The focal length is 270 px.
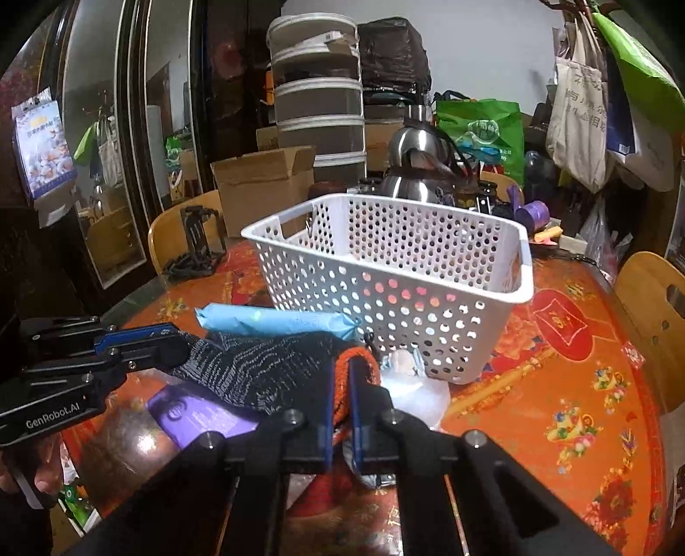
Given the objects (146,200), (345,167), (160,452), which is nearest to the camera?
(160,452)

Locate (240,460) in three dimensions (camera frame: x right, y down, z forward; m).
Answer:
(-0.030, 0.053, 0.061)

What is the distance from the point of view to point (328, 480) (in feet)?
0.56

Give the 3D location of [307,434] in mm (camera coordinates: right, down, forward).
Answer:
(-11, 48, 73)

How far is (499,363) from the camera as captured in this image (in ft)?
0.85

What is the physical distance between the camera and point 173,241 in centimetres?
58.8

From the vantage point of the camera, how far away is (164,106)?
1701 millimetres

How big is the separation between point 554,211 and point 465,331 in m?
1.05

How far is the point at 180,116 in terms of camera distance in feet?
6.06

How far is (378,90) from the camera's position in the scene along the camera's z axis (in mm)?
886

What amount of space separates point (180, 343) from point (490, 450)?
0.552ft

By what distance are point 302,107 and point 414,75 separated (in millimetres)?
616

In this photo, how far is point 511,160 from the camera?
0.86m

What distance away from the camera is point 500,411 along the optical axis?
0.679 ft

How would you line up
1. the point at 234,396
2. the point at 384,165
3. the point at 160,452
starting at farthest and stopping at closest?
the point at 384,165 > the point at 160,452 > the point at 234,396

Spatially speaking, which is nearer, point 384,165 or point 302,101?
point 302,101

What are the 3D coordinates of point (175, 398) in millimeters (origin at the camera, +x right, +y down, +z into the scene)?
(-124, 87, 156)

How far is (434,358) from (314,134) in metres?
0.58

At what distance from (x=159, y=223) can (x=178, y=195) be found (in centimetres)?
141.4

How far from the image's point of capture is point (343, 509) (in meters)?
0.15

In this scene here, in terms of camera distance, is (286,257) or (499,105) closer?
(286,257)

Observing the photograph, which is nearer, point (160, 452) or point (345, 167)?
point (160, 452)

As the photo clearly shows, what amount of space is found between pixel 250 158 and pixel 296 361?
0.50 metres
